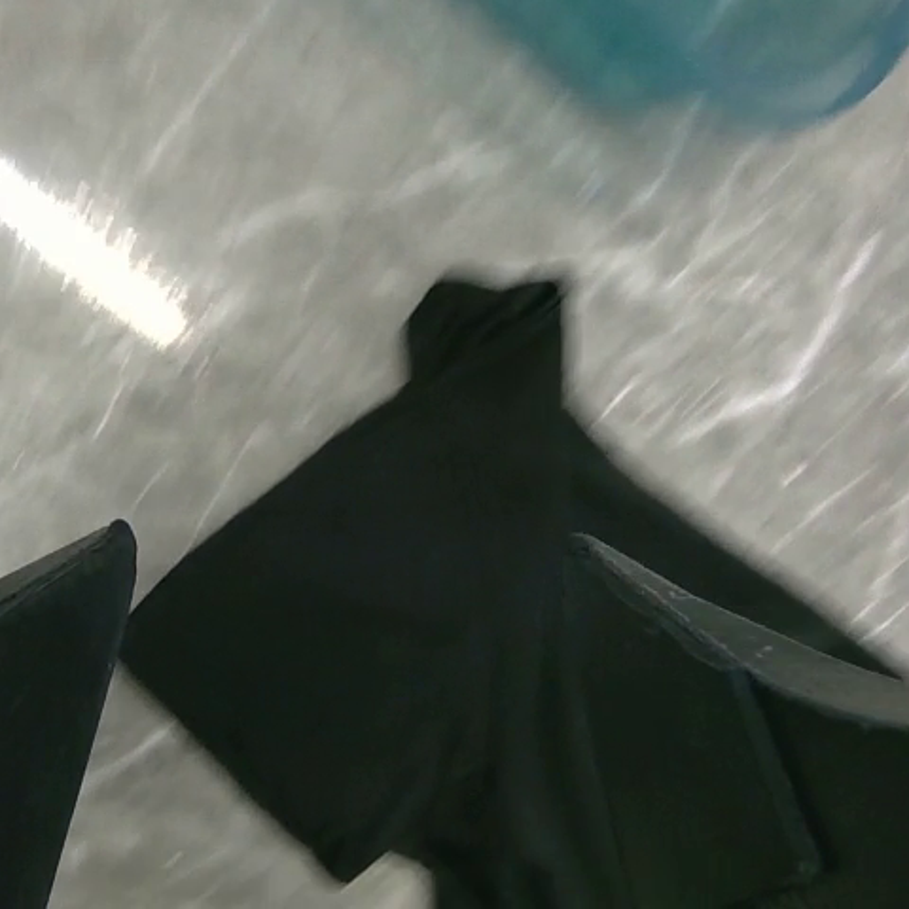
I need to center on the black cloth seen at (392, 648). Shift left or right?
Right

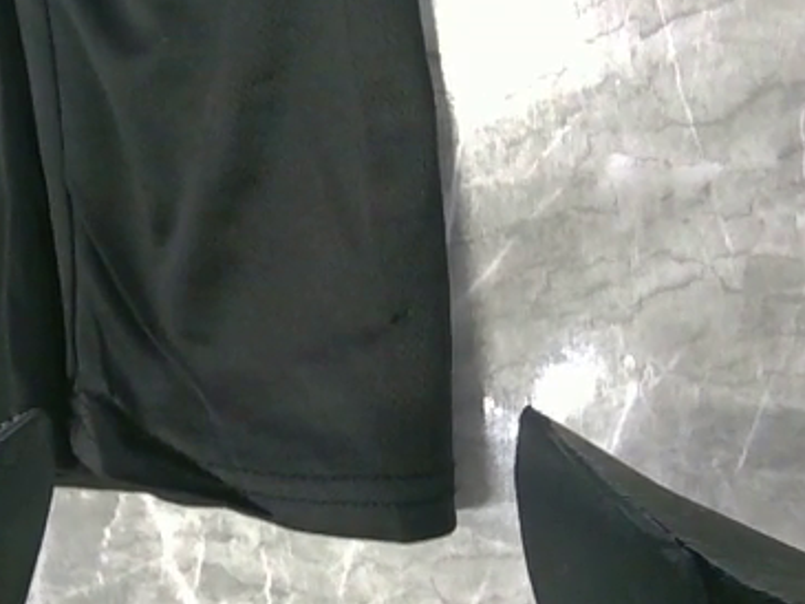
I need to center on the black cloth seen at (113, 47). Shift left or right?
Left

